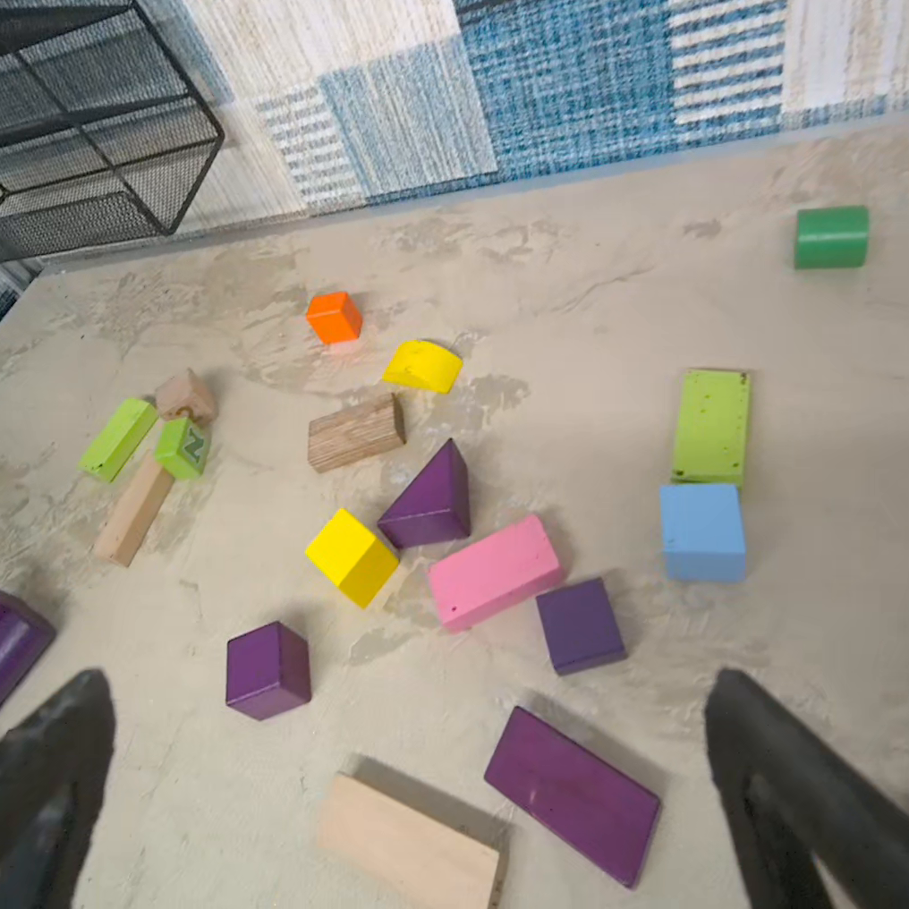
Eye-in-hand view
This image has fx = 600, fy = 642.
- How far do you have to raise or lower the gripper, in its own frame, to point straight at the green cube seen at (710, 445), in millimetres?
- down 67mm
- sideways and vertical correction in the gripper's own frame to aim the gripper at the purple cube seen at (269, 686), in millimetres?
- left 67mm; down 157mm
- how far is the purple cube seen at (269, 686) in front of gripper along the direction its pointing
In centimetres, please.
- 12.5cm
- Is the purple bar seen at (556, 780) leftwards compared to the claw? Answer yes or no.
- no
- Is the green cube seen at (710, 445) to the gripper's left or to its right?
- right
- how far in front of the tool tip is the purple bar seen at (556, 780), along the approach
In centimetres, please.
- 7.8cm
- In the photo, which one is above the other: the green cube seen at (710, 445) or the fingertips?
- the green cube seen at (710, 445)
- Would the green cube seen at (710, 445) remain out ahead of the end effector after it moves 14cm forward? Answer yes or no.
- yes
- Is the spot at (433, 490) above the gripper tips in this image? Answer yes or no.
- yes
